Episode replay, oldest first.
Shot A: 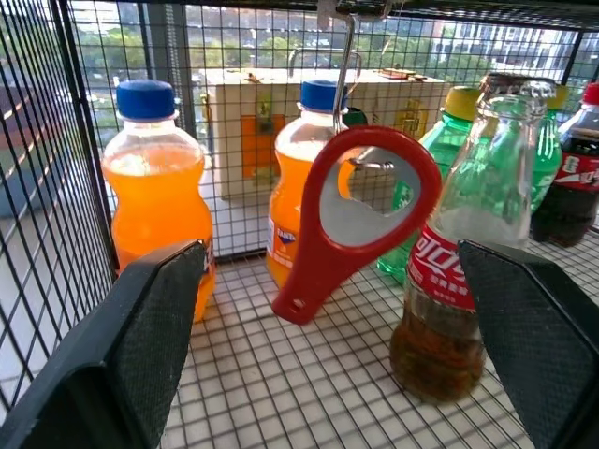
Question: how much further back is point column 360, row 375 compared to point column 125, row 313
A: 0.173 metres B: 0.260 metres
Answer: A

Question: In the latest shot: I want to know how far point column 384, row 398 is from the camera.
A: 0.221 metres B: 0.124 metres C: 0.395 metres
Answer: A

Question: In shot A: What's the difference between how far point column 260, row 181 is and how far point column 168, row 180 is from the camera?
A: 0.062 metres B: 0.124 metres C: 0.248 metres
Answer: C

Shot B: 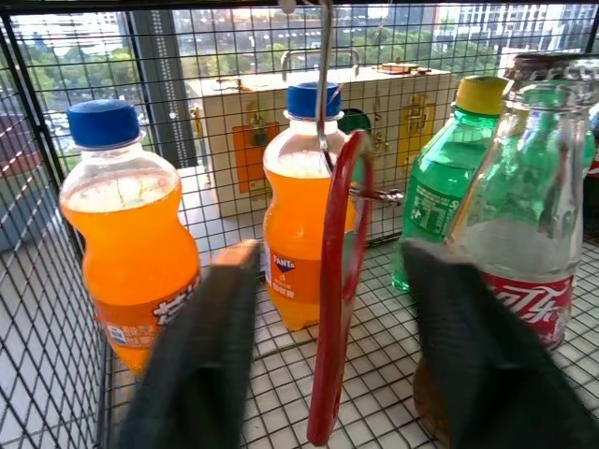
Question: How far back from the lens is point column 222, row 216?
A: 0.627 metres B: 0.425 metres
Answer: B

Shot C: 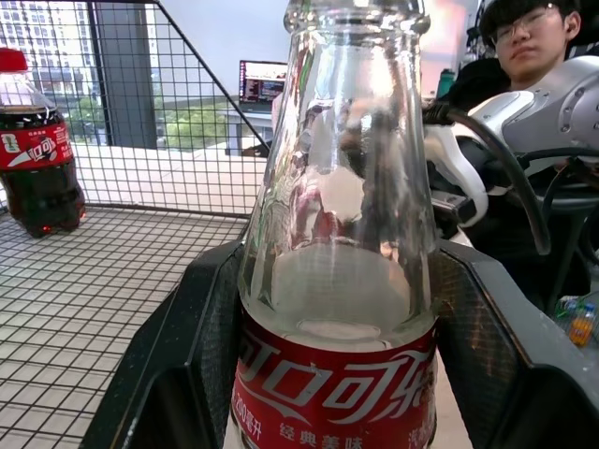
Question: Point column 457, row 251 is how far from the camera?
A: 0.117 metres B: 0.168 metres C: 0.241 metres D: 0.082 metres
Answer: D

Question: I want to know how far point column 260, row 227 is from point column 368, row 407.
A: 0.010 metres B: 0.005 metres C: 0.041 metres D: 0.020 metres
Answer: C

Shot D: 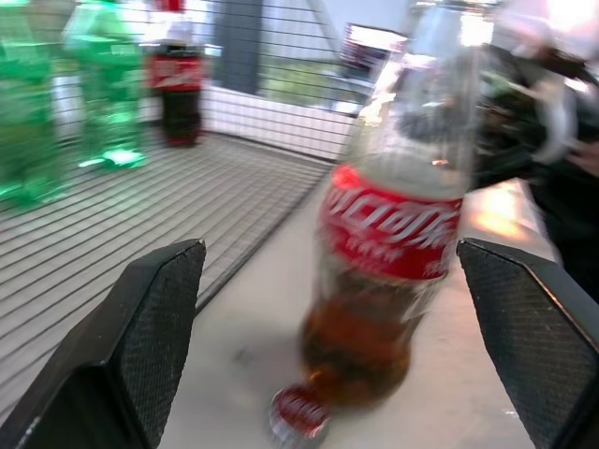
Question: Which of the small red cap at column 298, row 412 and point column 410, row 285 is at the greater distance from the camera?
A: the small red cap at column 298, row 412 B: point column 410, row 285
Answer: A

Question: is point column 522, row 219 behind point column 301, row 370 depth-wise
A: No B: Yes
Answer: B

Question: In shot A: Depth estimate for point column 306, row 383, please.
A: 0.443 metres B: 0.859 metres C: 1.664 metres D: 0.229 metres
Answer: D

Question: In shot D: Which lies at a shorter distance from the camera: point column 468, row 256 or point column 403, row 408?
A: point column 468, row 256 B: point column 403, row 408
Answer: A

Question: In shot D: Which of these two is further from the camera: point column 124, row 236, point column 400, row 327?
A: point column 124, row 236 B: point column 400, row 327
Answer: A

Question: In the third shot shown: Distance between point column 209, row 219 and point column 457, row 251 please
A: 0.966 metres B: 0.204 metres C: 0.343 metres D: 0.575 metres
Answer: C

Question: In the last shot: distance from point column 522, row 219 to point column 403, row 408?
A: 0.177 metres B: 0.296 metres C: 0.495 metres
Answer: B

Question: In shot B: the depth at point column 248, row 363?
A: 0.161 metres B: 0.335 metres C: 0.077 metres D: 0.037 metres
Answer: C

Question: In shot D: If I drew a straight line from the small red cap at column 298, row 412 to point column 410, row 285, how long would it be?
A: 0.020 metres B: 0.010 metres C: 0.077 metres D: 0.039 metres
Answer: C

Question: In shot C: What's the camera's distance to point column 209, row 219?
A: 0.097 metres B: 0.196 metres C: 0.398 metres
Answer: C

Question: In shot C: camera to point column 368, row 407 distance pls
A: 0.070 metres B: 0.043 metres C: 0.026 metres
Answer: A

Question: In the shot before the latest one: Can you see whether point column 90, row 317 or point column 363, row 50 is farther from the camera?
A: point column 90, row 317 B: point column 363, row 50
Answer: A

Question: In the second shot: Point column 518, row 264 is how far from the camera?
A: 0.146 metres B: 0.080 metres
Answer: A

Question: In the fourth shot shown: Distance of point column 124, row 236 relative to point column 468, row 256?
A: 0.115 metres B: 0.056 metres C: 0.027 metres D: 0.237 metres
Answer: D

